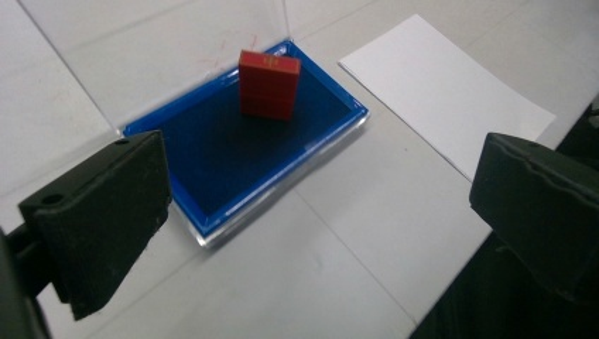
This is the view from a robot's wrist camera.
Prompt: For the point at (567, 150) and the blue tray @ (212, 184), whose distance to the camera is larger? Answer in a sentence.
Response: When the point at (567, 150) and the blue tray @ (212, 184) are compared by camera distance, the farther is the point at (567, 150).

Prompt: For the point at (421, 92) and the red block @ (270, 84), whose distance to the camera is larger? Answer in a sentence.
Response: When the point at (421, 92) and the red block @ (270, 84) are compared by camera distance, the farther is the point at (421, 92).

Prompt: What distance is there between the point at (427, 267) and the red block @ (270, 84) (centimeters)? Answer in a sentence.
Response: The real-world distance between the point at (427, 267) and the red block @ (270, 84) is approximately 14.0 cm.

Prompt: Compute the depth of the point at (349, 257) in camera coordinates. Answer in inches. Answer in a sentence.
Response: The camera is separated from the point at (349, 257) by 7.0 in.

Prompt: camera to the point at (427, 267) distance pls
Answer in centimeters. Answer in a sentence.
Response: The point at (427, 267) appears at a camera distance of 18.1 cm.

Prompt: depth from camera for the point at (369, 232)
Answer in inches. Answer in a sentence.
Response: Relative to the camera, the point at (369, 232) sits at a depth of 7.3 in.

